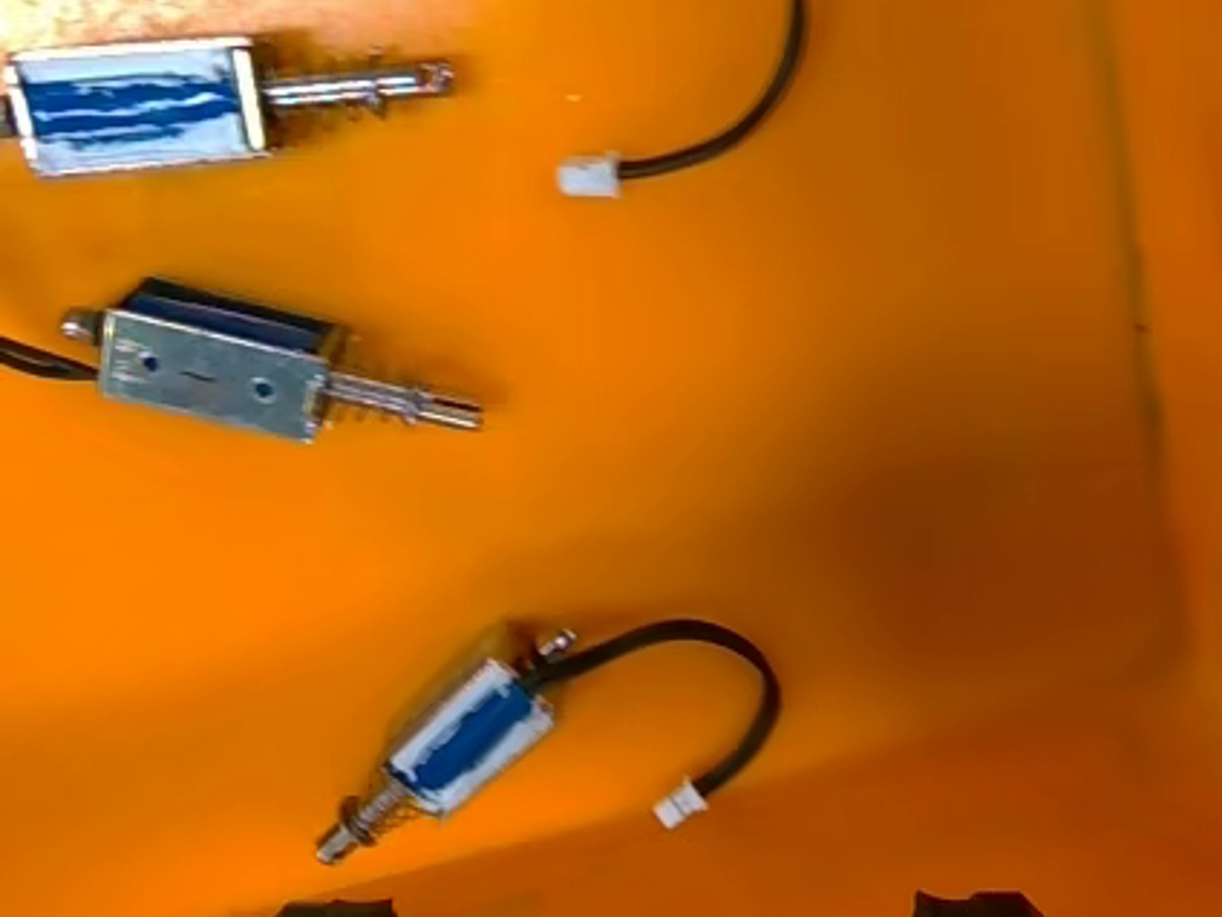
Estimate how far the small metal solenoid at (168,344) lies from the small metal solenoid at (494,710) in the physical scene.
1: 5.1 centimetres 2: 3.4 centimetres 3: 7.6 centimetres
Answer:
3
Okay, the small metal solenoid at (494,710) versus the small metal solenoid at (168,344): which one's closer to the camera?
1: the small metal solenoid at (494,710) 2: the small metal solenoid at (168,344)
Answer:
2
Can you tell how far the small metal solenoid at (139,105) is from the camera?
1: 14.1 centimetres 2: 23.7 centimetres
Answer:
1
